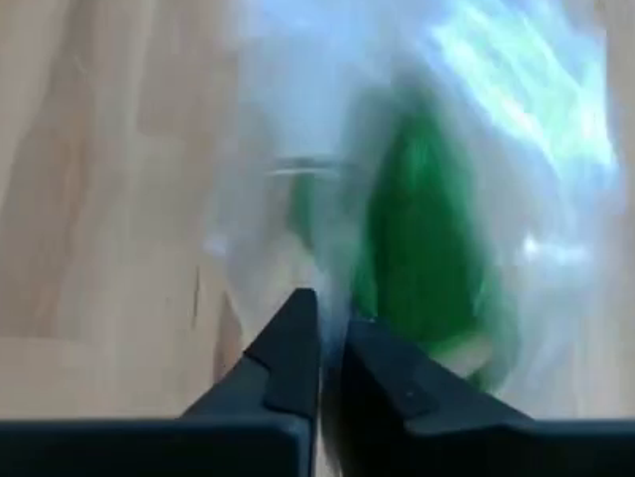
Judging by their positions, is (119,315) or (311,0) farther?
(311,0)

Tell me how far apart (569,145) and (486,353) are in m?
0.115

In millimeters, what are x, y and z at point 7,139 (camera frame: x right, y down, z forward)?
(-128, -41, 199)

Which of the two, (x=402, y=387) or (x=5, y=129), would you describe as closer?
(x=402, y=387)

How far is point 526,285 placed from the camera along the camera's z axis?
0.240 metres

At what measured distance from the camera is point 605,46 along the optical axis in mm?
283

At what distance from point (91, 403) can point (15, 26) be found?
163 mm

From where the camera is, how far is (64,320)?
191 mm

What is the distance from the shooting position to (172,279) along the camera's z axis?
0.204m

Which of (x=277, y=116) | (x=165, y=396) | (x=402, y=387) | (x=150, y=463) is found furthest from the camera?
(x=277, y=116)

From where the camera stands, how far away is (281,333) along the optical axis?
83 millimetres

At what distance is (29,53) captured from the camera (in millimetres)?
209

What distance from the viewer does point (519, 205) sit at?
0.815 feet

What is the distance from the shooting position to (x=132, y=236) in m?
0.204

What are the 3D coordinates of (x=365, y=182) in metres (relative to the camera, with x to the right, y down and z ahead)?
(0.020, -0.025, 0.227)

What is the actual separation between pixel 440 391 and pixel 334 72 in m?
0.200

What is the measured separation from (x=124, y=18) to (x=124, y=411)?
0.169 m
